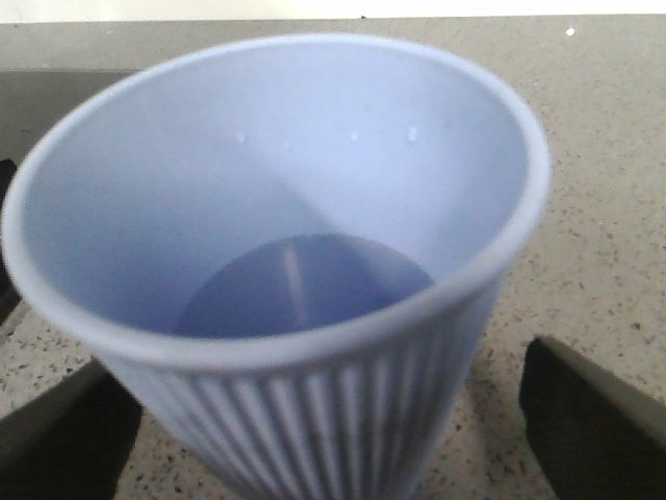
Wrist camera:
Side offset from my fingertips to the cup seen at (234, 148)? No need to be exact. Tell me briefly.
For the cup: 2 centimetres left.
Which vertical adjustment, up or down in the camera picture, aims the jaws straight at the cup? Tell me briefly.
Up.
